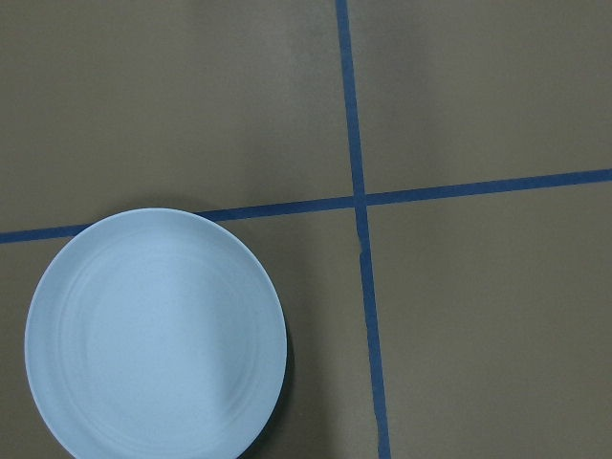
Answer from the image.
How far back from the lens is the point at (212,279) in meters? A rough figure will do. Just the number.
0.39
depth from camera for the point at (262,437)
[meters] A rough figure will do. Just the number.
0.39
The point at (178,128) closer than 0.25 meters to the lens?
no
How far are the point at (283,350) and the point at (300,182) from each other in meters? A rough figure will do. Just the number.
0.15
